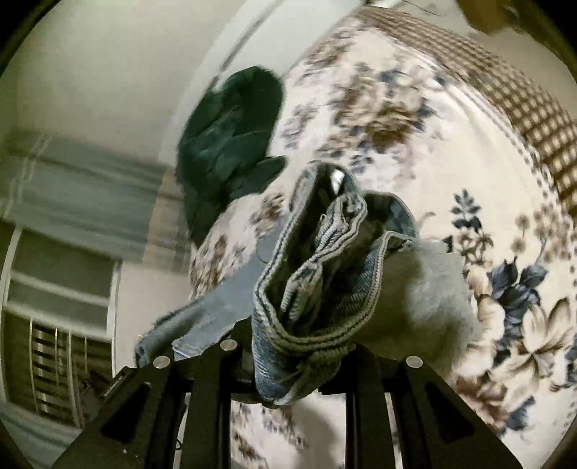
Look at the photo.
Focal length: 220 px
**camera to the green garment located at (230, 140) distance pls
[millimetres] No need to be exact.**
879

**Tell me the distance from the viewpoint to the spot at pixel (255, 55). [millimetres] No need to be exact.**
922

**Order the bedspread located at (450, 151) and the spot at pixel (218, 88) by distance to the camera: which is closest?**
bedspread located at (450, 151)

